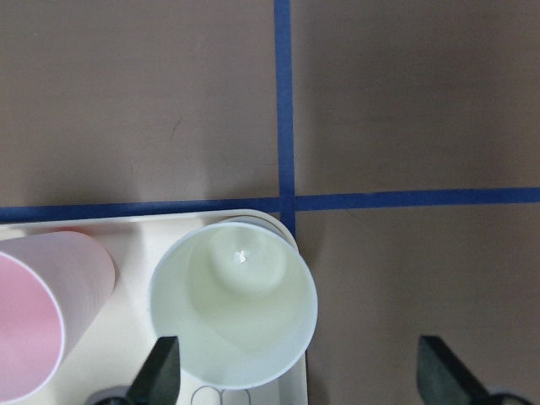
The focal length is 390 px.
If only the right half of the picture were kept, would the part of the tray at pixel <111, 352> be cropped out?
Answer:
yes
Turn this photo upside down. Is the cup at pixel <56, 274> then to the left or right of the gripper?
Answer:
right
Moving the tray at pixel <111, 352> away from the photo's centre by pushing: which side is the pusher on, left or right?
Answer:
right
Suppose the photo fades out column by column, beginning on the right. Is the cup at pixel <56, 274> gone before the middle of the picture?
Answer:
no
